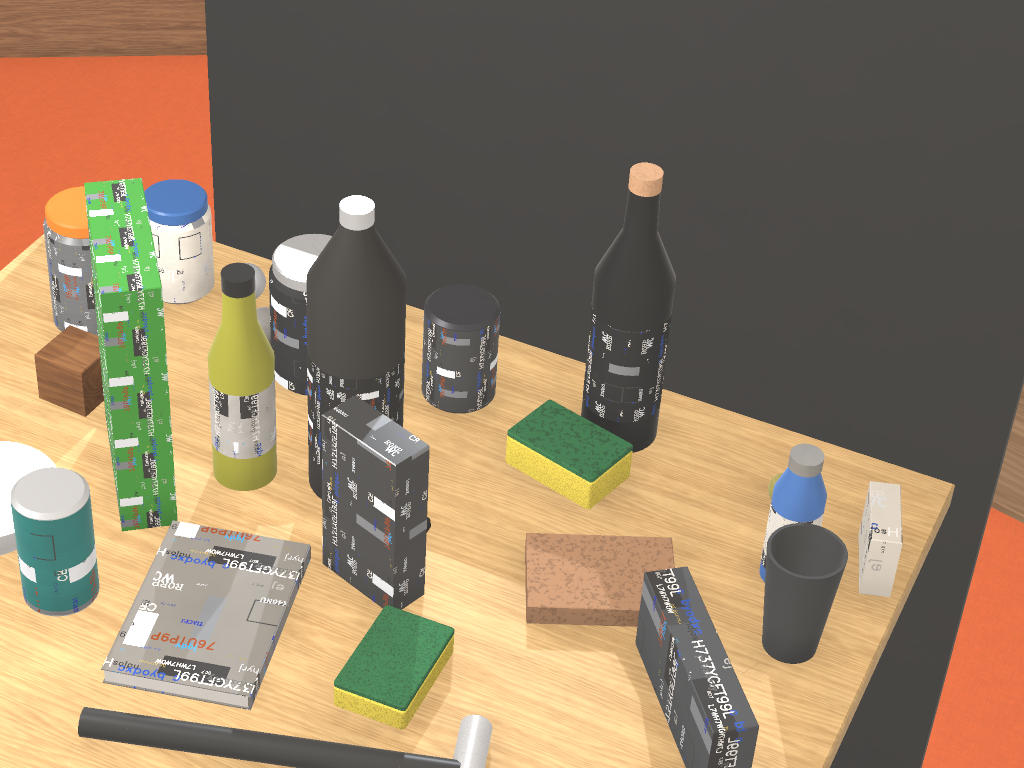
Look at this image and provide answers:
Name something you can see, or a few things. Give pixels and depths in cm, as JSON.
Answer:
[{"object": "bottle", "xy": [242, 388], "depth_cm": 187.1}, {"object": "box", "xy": [132, 352], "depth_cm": 177.3}]

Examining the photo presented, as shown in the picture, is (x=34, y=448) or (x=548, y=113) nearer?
(x=34, y=448)

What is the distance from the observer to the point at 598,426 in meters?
1.985

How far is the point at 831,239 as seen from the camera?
225.2cm

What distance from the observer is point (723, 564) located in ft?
6.251

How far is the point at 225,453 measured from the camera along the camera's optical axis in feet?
6.313

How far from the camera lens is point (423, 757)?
1.675 m

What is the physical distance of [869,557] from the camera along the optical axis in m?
1.855

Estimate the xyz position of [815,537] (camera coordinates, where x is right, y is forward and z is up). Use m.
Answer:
(0.261, 1.789, -0.132)

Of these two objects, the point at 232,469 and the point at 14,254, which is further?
the point at 14,254

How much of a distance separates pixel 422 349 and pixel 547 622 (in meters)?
0.405

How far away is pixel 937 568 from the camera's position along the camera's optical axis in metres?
2.448

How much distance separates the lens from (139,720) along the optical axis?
66.53 inches

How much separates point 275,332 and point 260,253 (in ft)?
2.049

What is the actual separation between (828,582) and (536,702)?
0.266 meters

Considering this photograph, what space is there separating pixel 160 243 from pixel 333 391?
36.0 centimetres

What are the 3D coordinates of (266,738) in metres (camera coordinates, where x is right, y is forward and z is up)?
(-0.199, 1.682, -0.287)
